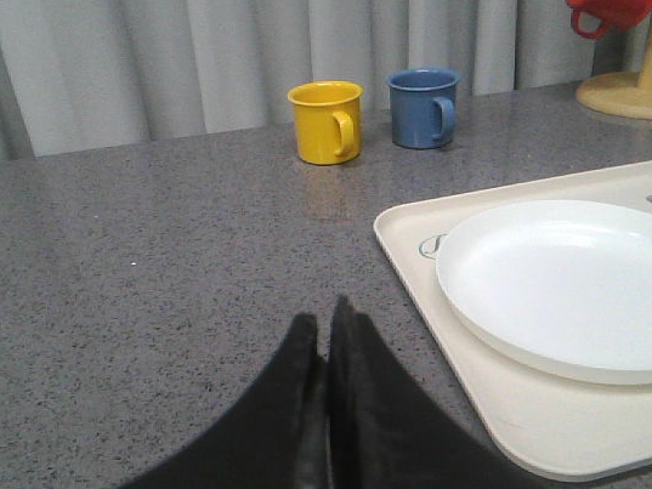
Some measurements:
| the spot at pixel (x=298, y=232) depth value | 492 mm |
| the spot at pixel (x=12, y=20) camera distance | 618 mm |
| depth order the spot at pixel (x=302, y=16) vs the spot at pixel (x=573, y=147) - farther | the spot at pixel (x=302, y=16) |
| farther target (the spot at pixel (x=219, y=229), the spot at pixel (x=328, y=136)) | the spot at pixel (x=328, y=136) |
